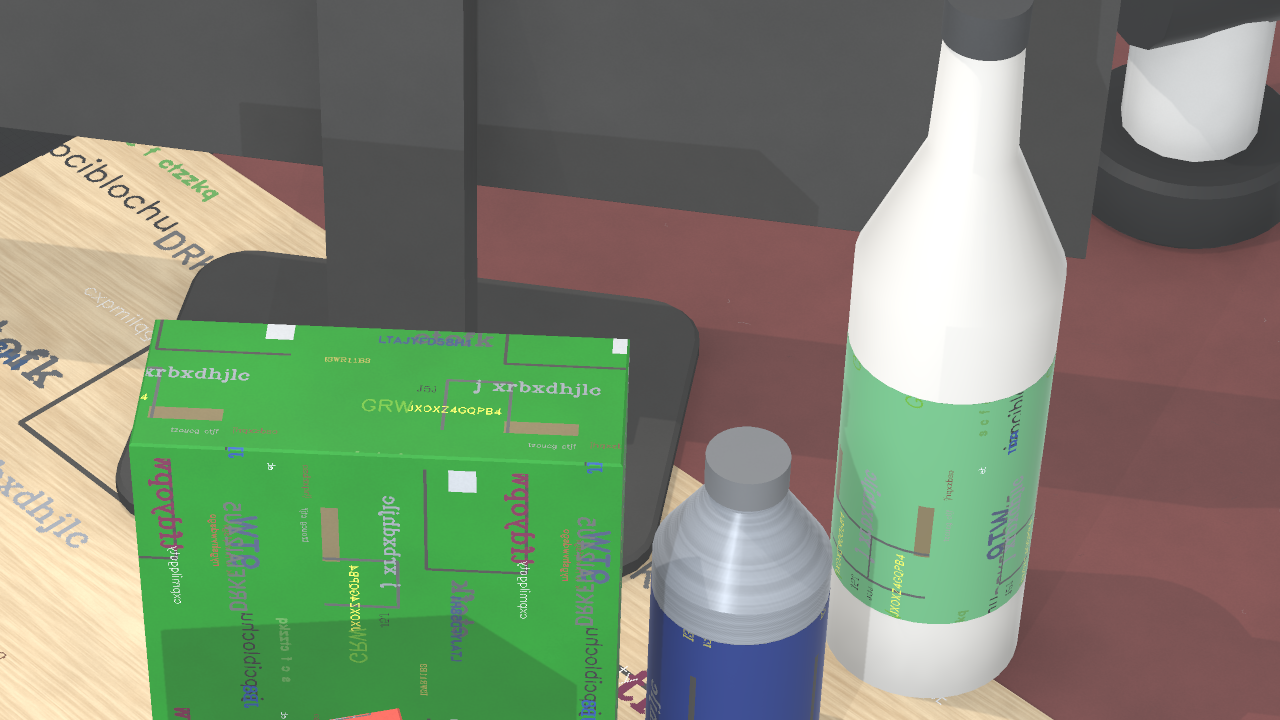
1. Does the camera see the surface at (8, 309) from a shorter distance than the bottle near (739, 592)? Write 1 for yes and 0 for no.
0
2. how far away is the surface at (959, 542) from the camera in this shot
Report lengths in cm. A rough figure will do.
134 cm
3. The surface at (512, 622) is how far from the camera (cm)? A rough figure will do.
123 cm
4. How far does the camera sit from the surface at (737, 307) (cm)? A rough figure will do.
157 cm
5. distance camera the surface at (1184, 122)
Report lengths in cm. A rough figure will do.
158 cm
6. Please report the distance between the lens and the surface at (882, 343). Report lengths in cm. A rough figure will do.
129 cm
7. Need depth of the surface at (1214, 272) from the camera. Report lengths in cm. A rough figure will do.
159 cm
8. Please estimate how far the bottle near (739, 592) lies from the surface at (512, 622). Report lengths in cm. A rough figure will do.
9 cm
